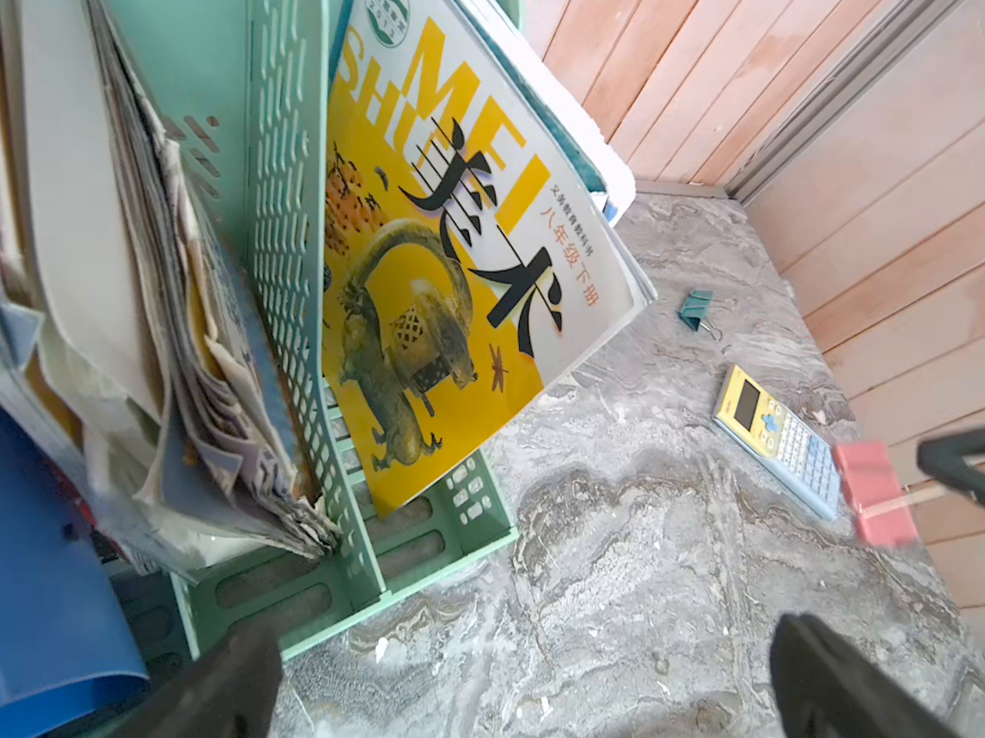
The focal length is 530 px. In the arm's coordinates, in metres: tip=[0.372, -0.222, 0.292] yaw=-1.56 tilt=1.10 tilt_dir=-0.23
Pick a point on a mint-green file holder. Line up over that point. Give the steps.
Mint-green file holder: at (275, 104)
Where the gripper would land: (326, 683)
Offset right in the image ~ -0.088 m
Offset up in the image ~ 0.214 m
Image right, in the arm's axes = (cos(yaw), sin(yaw)) = (cos(-1.56), sin(-1.56)) = (0.011, -1.000)
Image up, in the arm's axes = (-sin(yaw), cos(yaw)) = (1.000, 0.011)
Move = offset right * image right + offset up * image up = -0.088 * (0.011, -1.000) + 0.214 * (1.000, 0.011) = (0.213, 0.090) m
Goal = tip + move = (0.372, -0.222) + (0.213, 0.090) = (0.585, -0.132) m
Distance to move = sqrt(0.213**2 + 0.090**2) = 0.231 m
Lined up before moving (within 0.02 m)? 0.231 >= 0.02, so no
